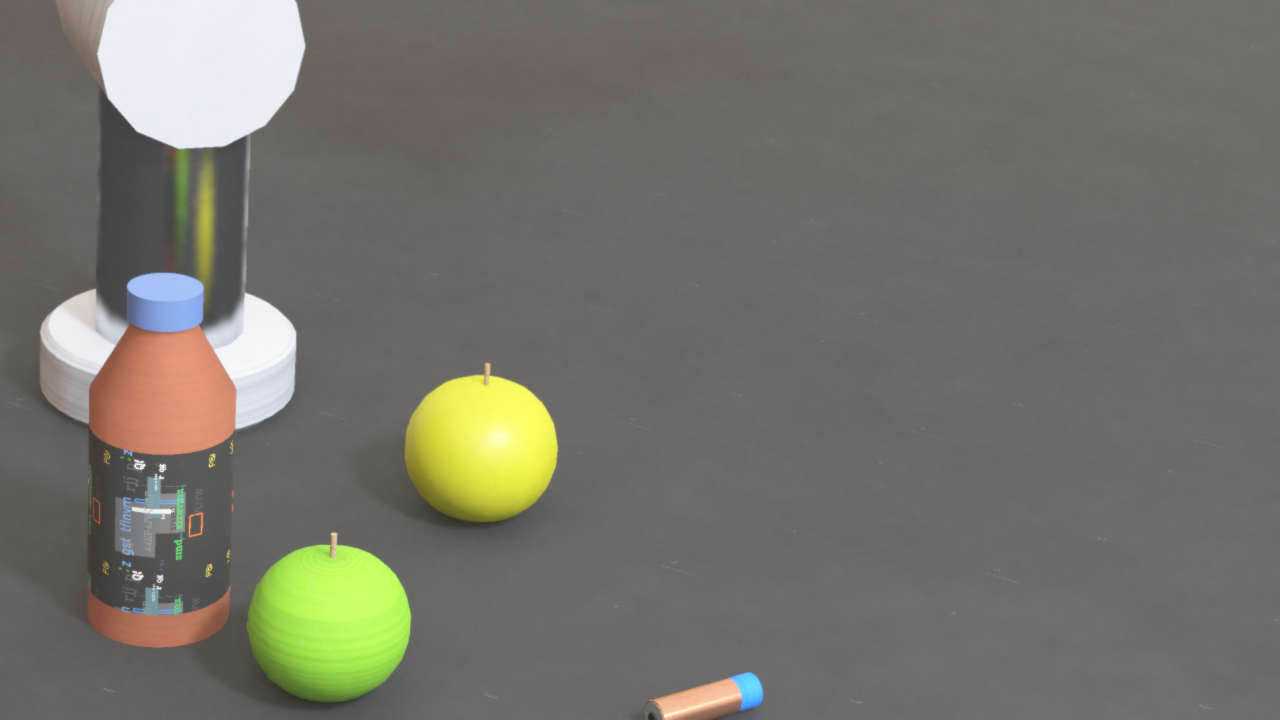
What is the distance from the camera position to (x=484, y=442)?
3.695 ft

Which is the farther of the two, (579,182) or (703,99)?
(703,99)

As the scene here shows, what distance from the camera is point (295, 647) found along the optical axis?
0.98 metres

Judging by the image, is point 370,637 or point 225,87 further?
point 225,87

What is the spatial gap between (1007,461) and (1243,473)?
12.4cm

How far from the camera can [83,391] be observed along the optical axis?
1205mm

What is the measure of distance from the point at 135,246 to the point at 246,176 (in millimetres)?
63

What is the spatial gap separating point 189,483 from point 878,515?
35.8 cm

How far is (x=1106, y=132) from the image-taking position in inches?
71.30

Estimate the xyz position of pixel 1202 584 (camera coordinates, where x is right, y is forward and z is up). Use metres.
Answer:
(0.263, 1.175, -0.105)

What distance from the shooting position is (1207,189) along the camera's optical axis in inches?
67.46

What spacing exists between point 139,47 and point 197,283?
0.17 meters

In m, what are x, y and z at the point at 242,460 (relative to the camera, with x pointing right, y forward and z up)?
(-0.190, 1.199, -0.048)

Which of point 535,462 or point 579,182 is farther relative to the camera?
point 579,182

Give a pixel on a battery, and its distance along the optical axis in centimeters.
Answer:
(708, 700), 101.4 centimeters

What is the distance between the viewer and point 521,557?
3.727 ft

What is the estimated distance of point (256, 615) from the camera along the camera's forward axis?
990mm

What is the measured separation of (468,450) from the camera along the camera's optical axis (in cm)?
112.6
